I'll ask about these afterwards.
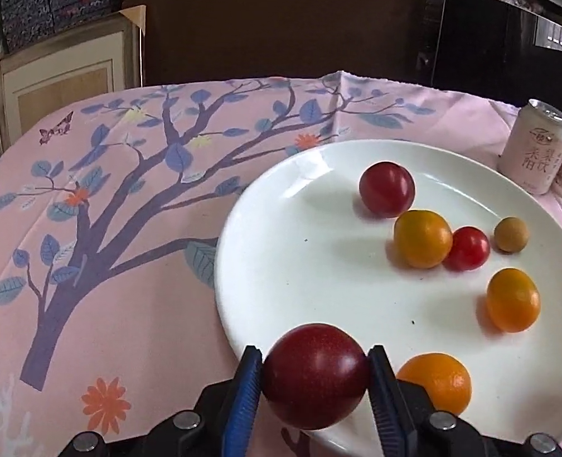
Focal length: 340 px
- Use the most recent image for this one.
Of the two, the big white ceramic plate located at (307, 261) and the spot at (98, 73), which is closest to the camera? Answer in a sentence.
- The big white ceramic plate located at (307, 261) is closer to the camera.
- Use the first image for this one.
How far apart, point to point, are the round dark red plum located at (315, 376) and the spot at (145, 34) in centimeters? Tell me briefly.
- About 110.4 cm.
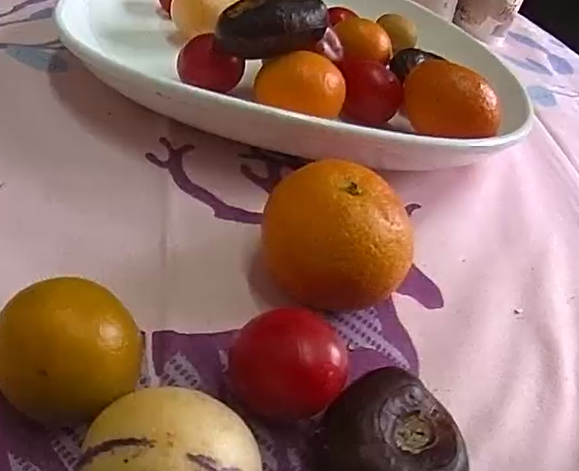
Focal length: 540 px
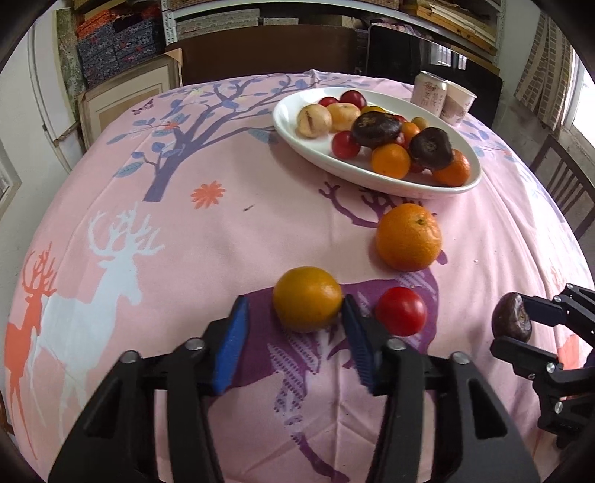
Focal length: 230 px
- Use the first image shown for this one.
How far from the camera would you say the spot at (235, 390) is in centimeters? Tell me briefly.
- Around 9.1 cm.
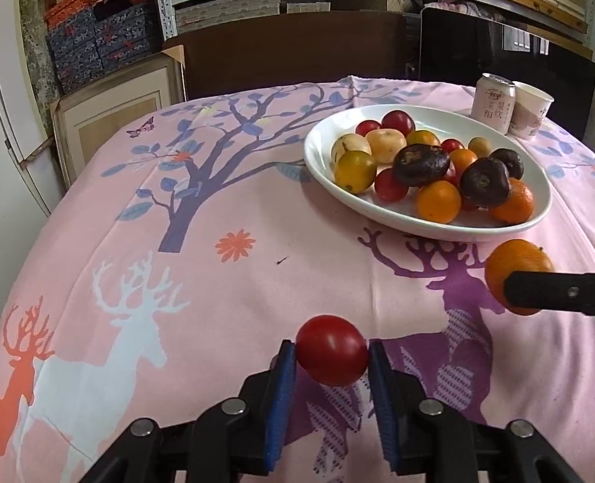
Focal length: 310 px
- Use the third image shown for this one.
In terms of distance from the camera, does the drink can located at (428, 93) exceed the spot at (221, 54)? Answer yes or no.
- no
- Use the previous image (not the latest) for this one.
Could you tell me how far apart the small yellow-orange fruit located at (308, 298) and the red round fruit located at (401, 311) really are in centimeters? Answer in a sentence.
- I get 5.4 cm.
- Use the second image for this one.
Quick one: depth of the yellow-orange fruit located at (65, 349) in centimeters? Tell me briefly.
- About 10.5 cm from the camera.
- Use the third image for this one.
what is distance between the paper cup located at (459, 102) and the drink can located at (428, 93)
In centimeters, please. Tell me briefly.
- Best guess: 7.3 cm.
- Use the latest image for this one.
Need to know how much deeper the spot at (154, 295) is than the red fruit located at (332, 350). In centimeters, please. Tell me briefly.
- Close to 10.4 cm.
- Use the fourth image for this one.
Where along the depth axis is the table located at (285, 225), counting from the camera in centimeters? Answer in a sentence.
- The table located at (285, 225) sits about 25.5 cm away.
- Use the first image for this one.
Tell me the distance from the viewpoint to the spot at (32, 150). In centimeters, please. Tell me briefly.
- Depth: 36.4 cm.
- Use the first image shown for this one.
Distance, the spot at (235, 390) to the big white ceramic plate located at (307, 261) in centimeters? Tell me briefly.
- approx 13.3 cm
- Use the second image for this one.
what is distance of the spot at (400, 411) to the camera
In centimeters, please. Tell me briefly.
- About 12.8 cm from the camera.
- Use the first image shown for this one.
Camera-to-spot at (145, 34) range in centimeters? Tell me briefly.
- About 87.9 cm.
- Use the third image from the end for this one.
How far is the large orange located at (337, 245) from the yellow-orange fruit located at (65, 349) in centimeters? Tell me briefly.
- ~7.7 cm
